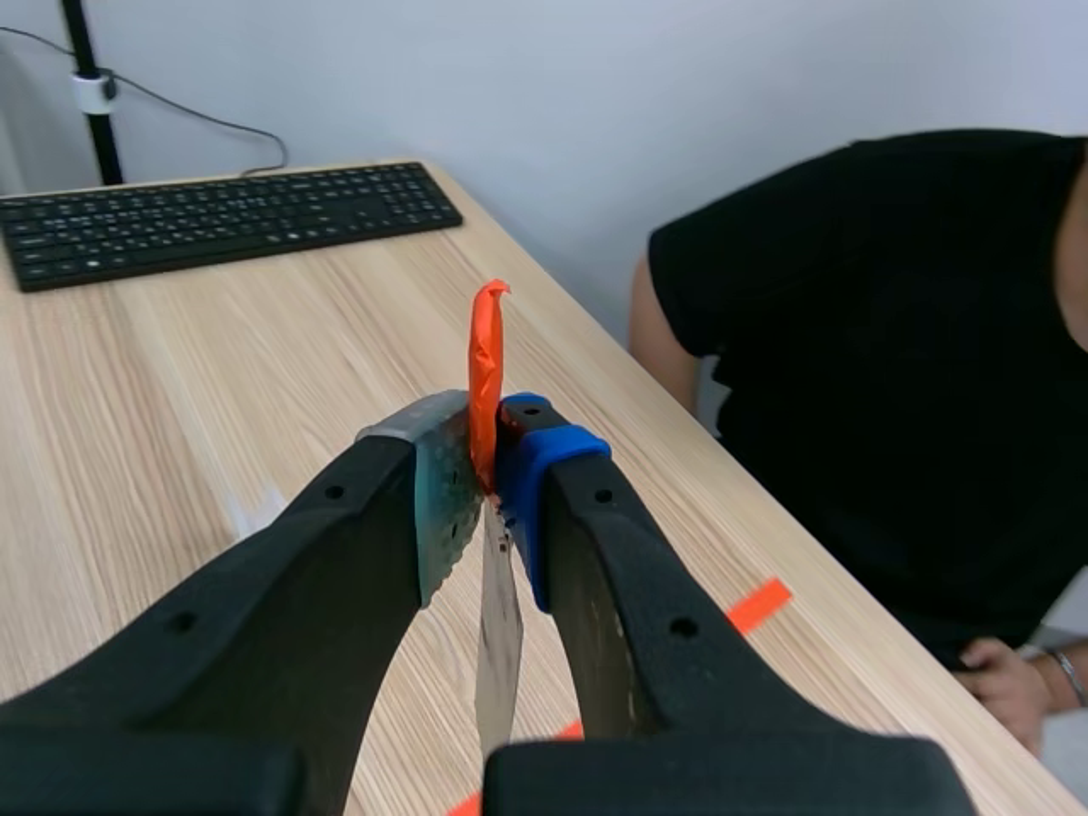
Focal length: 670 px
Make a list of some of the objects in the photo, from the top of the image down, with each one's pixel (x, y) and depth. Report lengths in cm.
1. black pole: [79, 34]; 59.9 cm
2. black keyboard: [51, 242]; 55.1 cm
3. orange tape strip: [772, 595]; 50.3 cm

